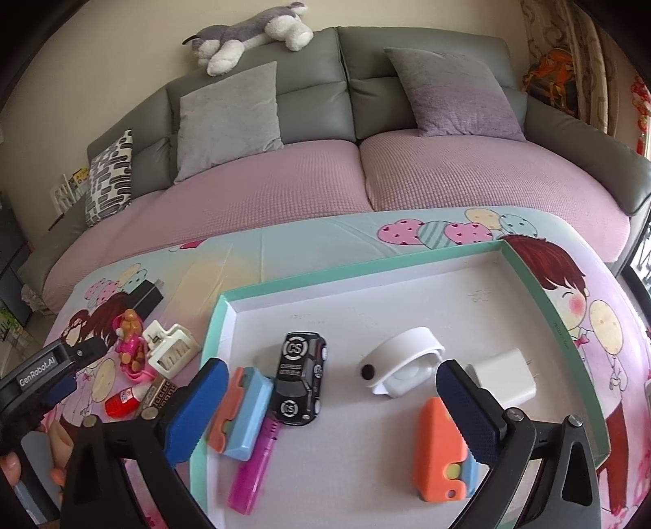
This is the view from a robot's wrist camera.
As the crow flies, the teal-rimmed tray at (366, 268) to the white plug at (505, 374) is 14.6 cm.
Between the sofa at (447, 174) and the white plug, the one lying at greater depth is the sofa.
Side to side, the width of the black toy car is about 3.2 cm.
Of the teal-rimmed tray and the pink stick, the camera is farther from the teal-rimmed tray.
